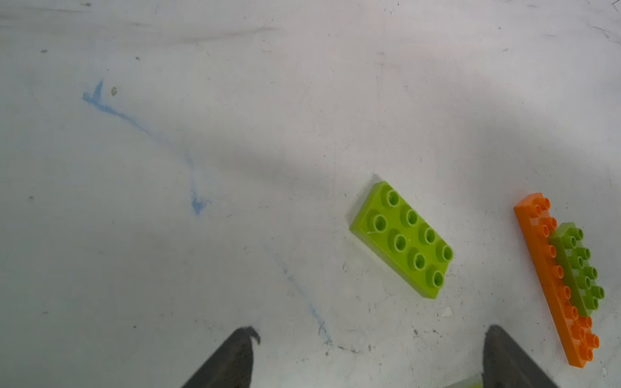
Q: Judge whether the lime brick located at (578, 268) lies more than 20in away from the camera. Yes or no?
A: no
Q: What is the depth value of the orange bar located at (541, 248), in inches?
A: Depth: 9.1in.
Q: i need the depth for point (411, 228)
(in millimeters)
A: I'd say 176mm.
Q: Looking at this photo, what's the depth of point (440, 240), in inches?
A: I'd say 7.3in.
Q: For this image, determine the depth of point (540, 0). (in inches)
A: Its depth is about 12.9in.
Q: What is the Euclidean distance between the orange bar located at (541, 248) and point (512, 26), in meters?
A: Looks like 0.211m.
